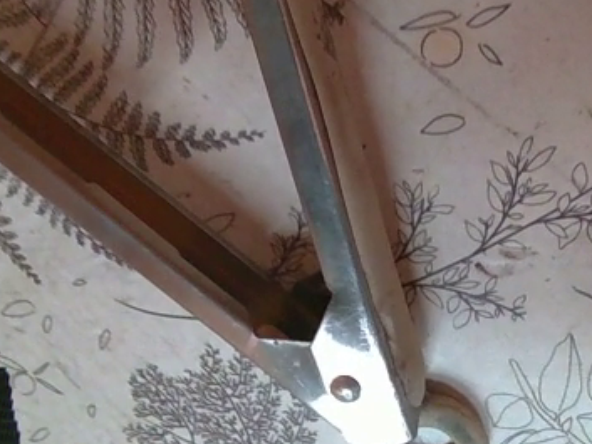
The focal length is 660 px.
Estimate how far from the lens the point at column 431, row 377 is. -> 5.4 inches
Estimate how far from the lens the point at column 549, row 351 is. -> 5.1 inches
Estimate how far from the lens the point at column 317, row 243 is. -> 4.3 inches
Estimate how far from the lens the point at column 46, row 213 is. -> 5.9 inches
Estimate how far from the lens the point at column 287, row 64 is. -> 4.0 inches
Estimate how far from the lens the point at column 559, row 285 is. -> 4.9 inches
